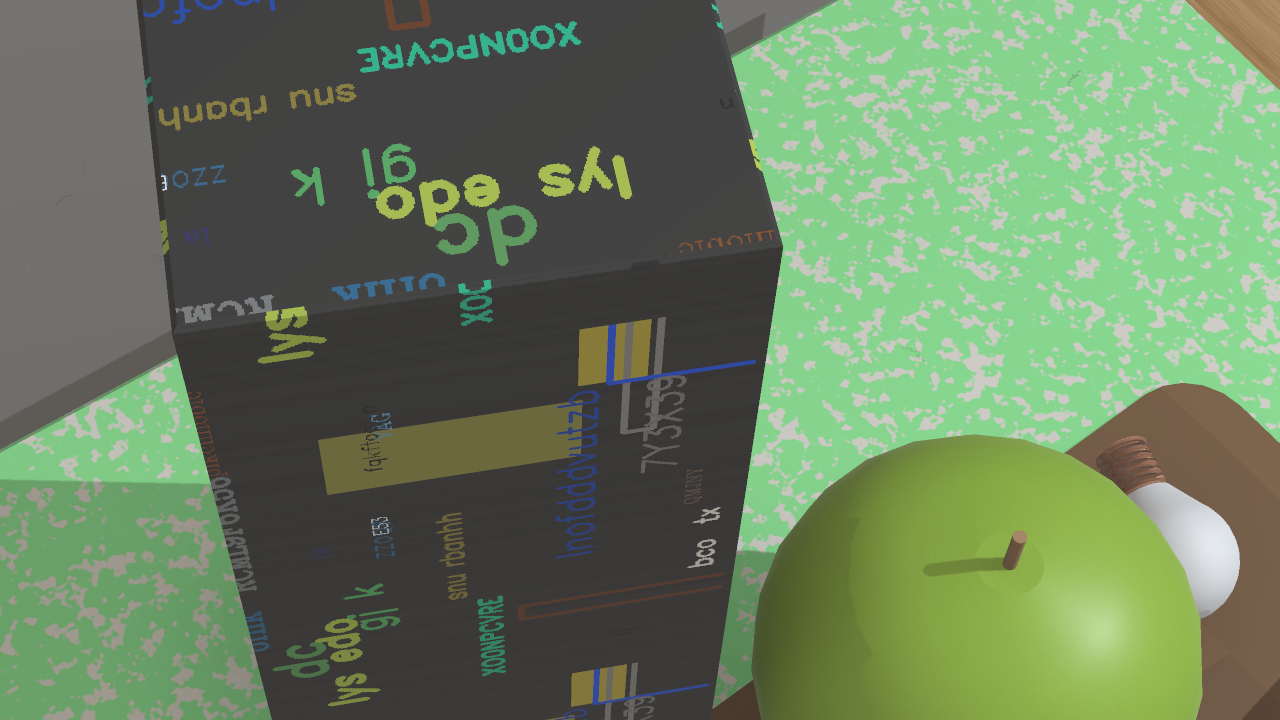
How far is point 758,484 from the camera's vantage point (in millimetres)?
494

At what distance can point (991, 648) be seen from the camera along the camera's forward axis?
393 mm

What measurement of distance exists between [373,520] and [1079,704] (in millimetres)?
138

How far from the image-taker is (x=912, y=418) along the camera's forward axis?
50.4 cm

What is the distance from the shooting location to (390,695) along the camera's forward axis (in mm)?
373

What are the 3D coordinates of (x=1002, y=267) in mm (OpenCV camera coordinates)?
(83, -21, 526)

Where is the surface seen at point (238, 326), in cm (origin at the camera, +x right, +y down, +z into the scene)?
(-4.8, -0.4, 27.4)

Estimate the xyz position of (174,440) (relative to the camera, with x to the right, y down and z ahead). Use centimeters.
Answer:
(-10.0, 1.7, 49.5)

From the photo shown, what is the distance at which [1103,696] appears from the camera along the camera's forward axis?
0.39 meters

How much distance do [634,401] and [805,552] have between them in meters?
0.12

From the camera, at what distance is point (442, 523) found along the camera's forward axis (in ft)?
1.07

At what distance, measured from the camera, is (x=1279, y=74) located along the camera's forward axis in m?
1.38

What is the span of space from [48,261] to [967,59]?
0.23 m

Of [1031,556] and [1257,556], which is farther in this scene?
[1257,556]

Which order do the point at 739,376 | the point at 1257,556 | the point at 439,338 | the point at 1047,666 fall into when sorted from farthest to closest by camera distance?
the point at 1257,556, the point at 1047,666, the point at 739,376, the point at 439,338

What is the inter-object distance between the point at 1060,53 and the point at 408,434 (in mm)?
301

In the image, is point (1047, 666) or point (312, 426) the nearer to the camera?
point (312, 426)

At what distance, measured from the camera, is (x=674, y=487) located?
0.33m

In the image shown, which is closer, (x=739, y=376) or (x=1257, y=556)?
(x=739, y=376)

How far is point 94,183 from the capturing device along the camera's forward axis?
1.744 feet

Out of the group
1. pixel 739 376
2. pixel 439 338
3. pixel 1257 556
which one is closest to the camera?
pixel 439 338

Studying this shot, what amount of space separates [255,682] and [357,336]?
20.2cm

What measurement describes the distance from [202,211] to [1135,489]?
0.830ft
